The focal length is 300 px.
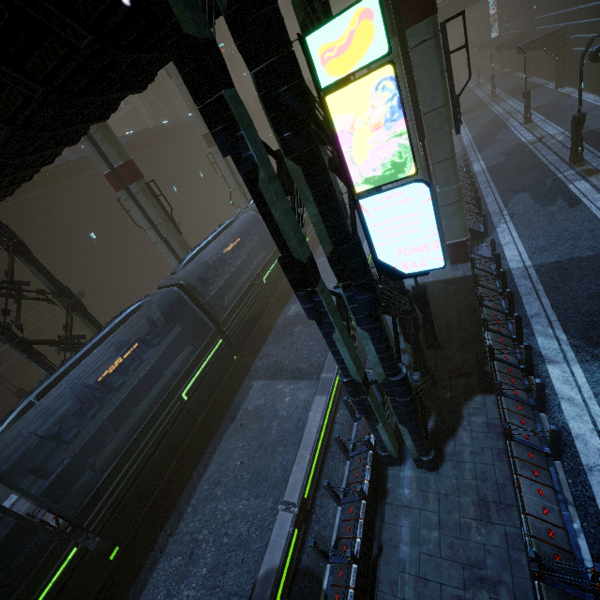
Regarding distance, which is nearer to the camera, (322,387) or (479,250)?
(322,387)

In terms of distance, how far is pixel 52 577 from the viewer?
8023mm

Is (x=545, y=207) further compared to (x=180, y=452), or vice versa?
(x=545, y=207)

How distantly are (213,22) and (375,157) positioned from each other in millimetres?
2836

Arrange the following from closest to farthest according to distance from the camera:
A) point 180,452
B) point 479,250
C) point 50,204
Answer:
1. point 180,452
2. point 479,250
3. point 50,204

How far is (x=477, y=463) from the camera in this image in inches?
291

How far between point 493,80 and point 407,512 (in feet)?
158

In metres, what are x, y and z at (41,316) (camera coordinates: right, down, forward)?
(-19.73, 1.25, 22.92)

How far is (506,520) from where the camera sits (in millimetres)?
6359

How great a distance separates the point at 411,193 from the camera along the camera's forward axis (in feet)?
12.4

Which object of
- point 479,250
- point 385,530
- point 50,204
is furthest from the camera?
point 50,204

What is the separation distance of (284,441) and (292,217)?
9620mm

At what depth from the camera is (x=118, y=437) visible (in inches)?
397

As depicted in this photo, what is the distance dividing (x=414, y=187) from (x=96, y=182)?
33.1 metres

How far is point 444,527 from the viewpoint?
6.69 m

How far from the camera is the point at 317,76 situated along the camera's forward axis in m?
3.32

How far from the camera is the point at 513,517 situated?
250 inches

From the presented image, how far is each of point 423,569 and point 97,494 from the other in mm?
9248

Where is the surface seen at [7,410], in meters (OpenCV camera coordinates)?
(-20.17, 7.61, 20.72)

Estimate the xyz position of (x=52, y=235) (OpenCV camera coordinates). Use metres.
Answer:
(-20.08, -5.20, 24.30)

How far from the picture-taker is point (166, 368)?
500 inches

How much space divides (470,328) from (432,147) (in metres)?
6.96

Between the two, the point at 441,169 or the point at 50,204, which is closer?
the point at 441,169
